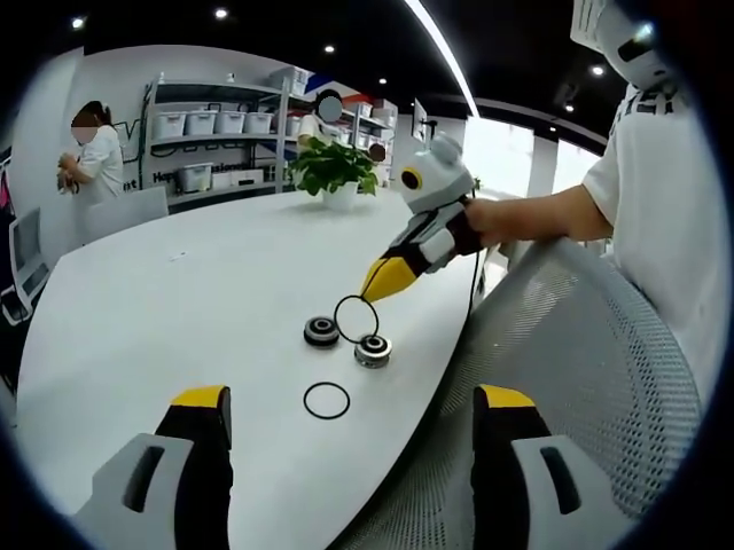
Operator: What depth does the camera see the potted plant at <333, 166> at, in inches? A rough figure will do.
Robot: 34 inches
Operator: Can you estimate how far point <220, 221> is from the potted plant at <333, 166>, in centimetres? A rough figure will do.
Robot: 46 centimetres
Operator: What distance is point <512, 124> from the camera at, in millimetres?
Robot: 3968 millimetres
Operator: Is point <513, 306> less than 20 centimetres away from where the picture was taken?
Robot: no
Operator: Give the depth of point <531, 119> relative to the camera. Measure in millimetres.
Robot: 3587 millimetres
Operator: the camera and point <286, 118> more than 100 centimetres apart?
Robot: yes
